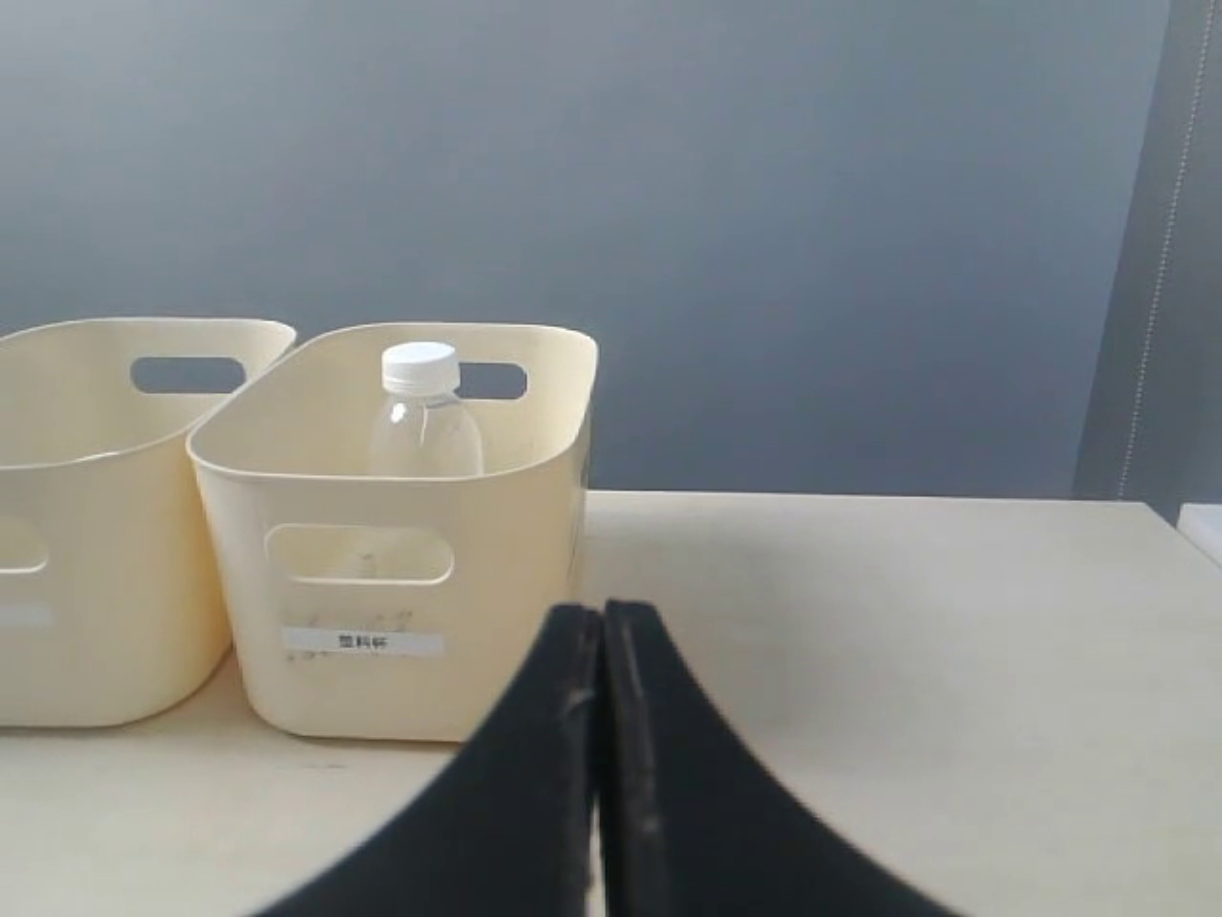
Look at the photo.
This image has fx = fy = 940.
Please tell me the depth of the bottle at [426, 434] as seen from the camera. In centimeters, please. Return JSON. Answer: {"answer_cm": 50.0}
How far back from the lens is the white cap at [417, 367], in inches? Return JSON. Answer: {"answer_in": 19.1}
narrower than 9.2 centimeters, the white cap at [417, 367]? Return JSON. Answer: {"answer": true}
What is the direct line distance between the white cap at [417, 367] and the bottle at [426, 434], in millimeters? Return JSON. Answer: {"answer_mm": 38}
